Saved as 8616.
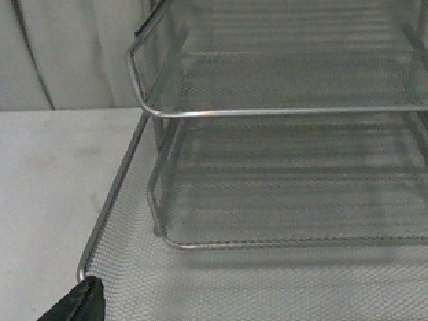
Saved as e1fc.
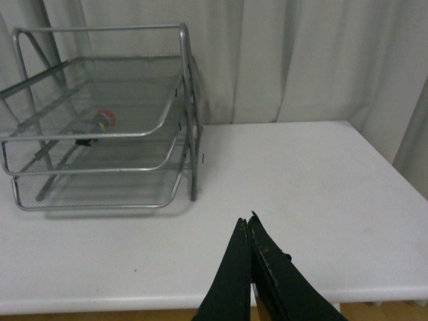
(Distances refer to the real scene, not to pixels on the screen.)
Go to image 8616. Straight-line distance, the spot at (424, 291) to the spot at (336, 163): 307 millimeters.
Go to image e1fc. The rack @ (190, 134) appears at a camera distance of 481 millimeters.
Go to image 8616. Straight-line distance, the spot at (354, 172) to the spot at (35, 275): 341 millimeters.
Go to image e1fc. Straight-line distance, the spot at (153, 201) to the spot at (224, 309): 426 millimeters.
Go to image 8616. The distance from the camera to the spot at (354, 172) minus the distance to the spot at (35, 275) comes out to 89 millimeters.
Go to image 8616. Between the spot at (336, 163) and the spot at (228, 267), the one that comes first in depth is the spot at (228, 267).
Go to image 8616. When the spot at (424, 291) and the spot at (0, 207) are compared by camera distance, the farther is the spot at (0, 207).
